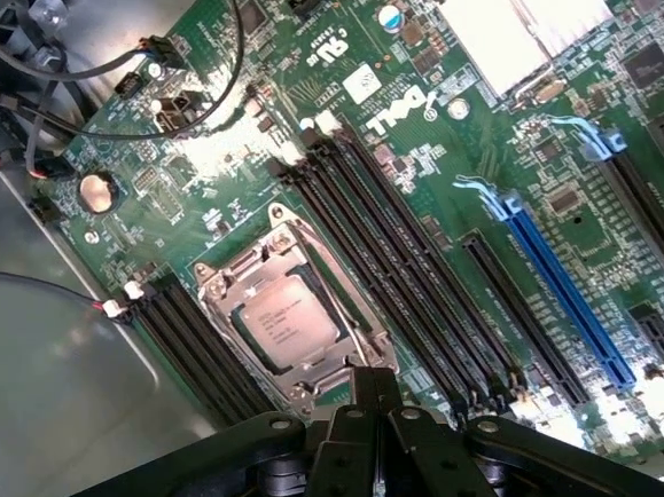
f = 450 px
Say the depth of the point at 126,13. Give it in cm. Looks like 23.1 cm.
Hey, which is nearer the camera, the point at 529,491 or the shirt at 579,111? I can't tell, because I don't see any shirt.
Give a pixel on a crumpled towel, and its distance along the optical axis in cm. I can't spot any crumpled towel.
